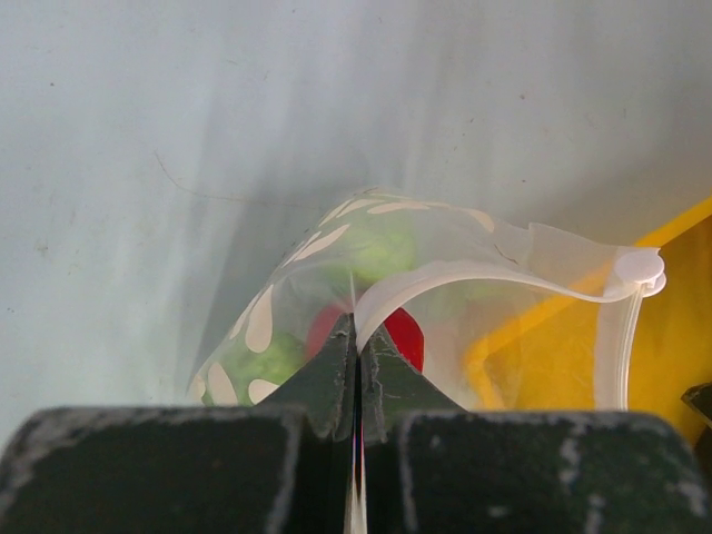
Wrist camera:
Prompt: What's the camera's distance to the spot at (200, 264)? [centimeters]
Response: 36.2 centimeters

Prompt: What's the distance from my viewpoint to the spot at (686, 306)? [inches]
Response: 16.4 inches

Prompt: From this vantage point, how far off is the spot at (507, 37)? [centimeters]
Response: 44.1 centimeters

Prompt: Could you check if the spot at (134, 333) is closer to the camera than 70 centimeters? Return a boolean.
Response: True

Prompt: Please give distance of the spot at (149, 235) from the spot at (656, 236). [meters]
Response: 0.382 meters

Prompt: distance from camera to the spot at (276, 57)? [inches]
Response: 15.8 inches

